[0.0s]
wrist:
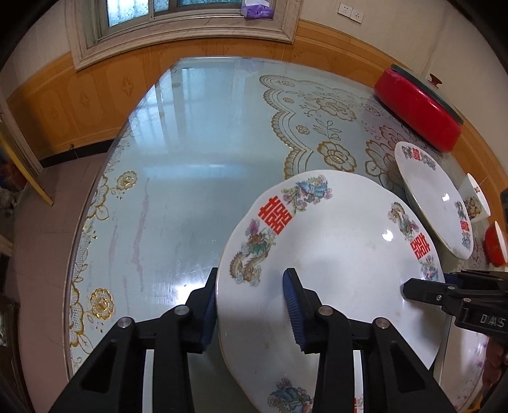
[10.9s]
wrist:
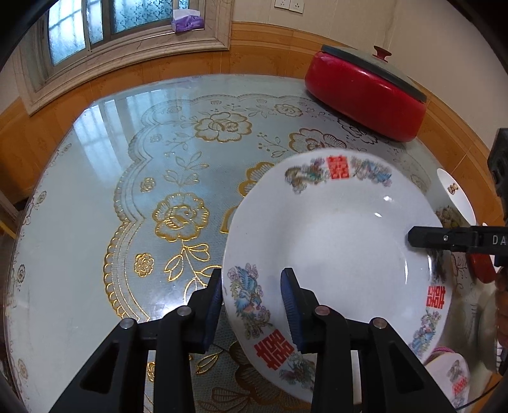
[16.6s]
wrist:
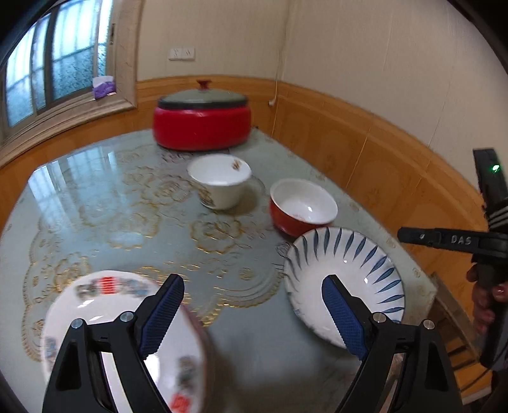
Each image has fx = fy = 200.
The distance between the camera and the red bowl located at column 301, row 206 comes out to 365 mm.
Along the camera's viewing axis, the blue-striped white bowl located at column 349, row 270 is 269 mm out.
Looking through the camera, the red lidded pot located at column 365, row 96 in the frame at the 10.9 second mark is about 264 mm away.
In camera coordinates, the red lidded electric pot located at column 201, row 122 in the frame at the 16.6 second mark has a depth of 444 mm.
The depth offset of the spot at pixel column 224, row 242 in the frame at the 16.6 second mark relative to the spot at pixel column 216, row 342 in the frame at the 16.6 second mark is 108 mm.
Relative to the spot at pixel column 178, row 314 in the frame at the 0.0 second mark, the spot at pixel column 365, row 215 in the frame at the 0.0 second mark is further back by 72 mm.
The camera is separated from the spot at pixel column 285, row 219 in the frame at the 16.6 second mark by 281 mm.
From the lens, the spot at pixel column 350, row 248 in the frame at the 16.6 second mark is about 272 mm away.
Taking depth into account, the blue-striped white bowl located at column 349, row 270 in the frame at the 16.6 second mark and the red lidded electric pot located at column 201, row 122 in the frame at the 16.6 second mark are 468 mm apart.
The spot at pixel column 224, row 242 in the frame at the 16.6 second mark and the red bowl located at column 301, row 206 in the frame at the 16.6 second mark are 165 mm apart.
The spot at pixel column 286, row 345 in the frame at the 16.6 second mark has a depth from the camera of 198 mm.
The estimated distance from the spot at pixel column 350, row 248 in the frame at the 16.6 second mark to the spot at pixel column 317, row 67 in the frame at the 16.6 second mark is 1381 mm.
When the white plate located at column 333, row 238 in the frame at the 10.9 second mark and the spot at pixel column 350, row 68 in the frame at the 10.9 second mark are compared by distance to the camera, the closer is the white plate located at column 333, row 238 in the frame at the 10.9 second mark.
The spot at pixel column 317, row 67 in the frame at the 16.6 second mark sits 1004 mm from the camera.
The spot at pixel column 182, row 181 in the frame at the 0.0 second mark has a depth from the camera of 166 mm.
